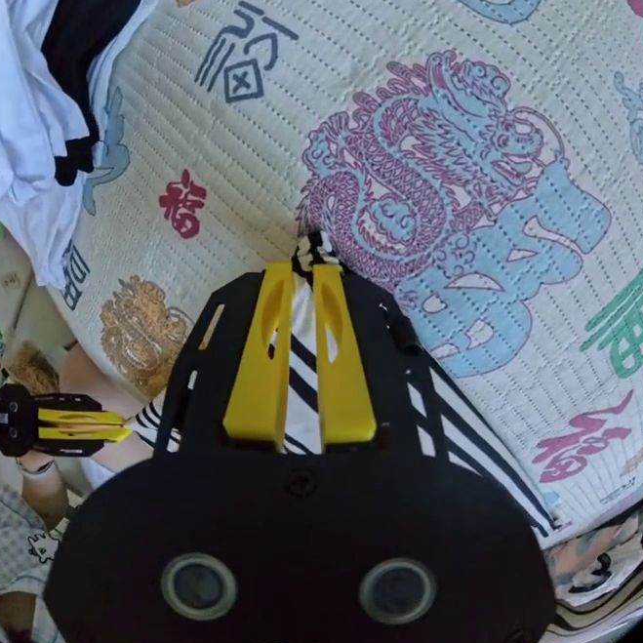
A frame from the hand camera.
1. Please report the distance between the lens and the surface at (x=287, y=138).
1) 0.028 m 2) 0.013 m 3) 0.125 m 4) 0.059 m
3) 0.125 m
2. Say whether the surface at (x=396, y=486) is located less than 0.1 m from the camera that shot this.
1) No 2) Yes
2) Yes
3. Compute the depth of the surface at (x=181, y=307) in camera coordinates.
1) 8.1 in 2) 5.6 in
1) 8.1 in
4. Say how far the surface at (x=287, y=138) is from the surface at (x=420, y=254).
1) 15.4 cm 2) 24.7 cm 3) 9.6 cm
3) 9.6 cm
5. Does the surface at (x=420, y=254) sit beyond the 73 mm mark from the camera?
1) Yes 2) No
1) Yes
